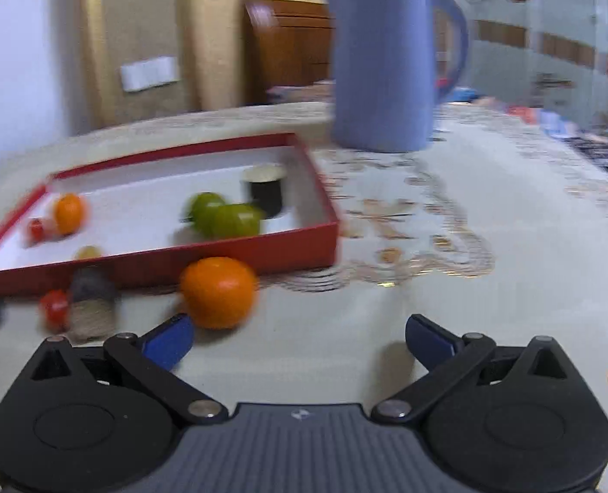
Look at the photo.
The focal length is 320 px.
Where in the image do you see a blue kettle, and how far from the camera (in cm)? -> <389, 62>, 33.4 cm
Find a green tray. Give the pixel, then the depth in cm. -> Not visible.
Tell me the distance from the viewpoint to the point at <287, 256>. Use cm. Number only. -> 20.1
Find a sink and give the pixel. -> Not in view.
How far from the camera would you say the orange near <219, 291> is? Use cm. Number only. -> 15.5
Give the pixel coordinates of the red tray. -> <152, 267>
